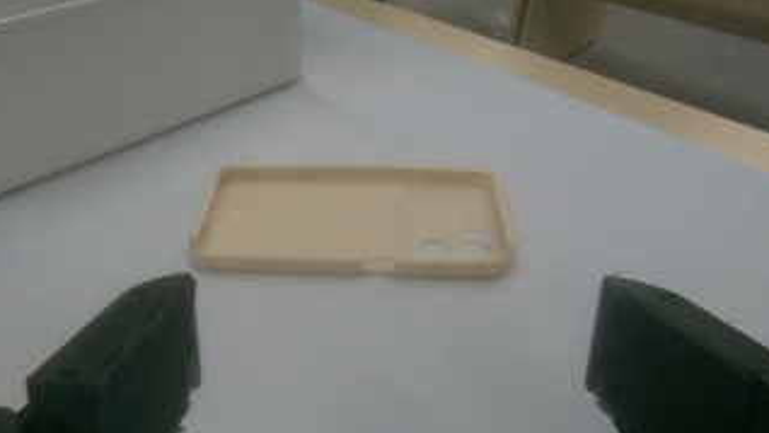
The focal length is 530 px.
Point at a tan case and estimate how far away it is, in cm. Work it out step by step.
Position in the image: (354, 221)
Opposite edges: (199, 222), (509, 222)
Span in pixels = 509 - 199 = 310 px
Real span: about 17.1 cm
Depth = focal length * real span / span in pixels = 530 * 17.1 / 310 = 29.2 cm
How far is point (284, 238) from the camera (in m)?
0.286
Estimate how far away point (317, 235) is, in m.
0.287
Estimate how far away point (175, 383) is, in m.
0.086
